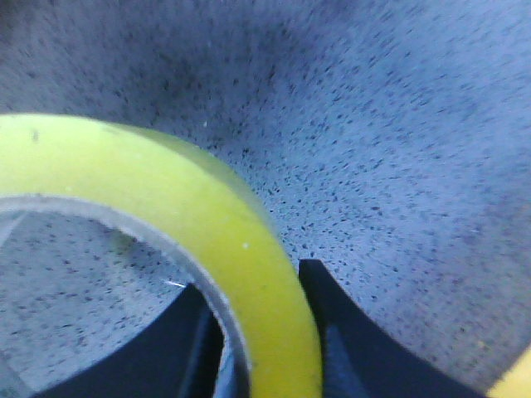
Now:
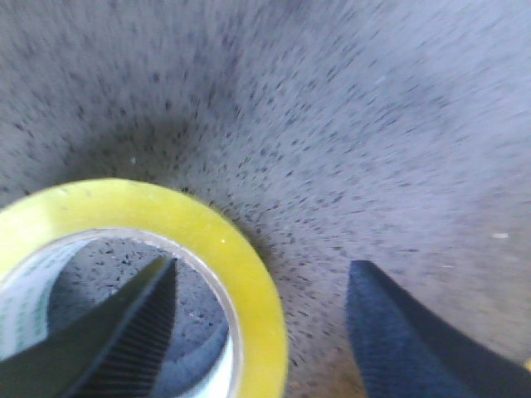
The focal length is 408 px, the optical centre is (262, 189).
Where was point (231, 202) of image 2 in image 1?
[284, 164]
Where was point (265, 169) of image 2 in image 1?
[313, 137]
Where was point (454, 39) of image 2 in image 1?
[479, 36]
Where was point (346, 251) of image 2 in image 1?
[382, 211]
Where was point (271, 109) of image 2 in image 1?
[320, 88]
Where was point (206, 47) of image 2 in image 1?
[268, 38]
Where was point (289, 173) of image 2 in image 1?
[335, 142]
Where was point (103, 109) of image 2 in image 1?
[183, 84]
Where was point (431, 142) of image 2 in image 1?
[459, 120]
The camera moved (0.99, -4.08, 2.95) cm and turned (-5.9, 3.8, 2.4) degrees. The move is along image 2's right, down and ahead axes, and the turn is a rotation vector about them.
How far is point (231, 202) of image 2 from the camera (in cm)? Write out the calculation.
Match in image 1: (284, 164)
Lens distortion: small
Without the rotation = (284, 164) rotated by (5.9, -3.8, -2.4) degrees = (255, 121)
Shift in y = 121 − 202 = -81 px
Pixels from centre = 121 − 189 = -68 px
Depth = (focal length × move down − pixels from centre × move ahead) ÷ shift = (408 × (-4.08) − (-68) × 2.95) ÷ (-81) = (-1664.64 − (-200.6)) ÷ (-81) = -1464.04 ÷ (-81) = 18.1 cm
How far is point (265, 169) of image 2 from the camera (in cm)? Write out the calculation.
Match in image 1: (313, 137)
Lens distortion: small
Without the rotation = (313, 137) rotated by (5.9, -3.8, -2.4) degrees = (283, 92)
Shift in y = 92 − 169 = -77 px
Pixels from centre = 92 − 189 = -97 px
Depth = (focal length × move down − pixels from centre × move ahead) ÷ shift = (408 × (-4.08) − (-97) × 2.95) ÷ (-77) = (-1664.64 − (-286.15)) ÷ (-77) = -1378.49 ÷ (-77) = 17.9 cm
